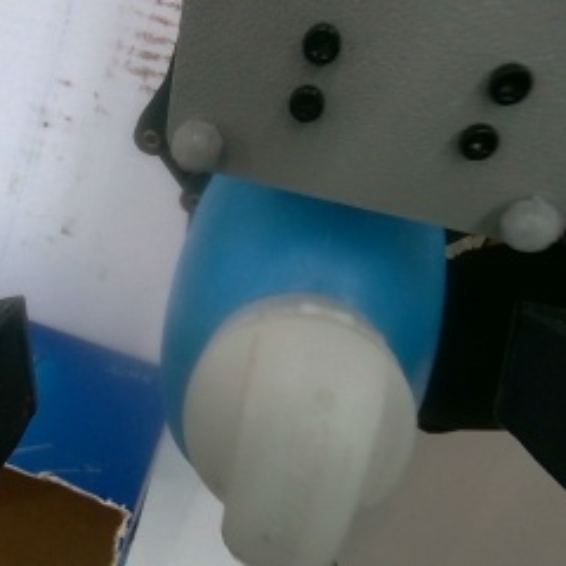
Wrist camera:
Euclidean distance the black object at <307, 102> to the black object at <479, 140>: 23 mm.
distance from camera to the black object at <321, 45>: 63 mm.
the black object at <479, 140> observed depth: 67 mm.
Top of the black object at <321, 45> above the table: 301 mm.
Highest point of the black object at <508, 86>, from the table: 302 mm.
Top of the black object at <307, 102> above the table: 298 mm.
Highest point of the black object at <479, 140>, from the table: 299 mm.
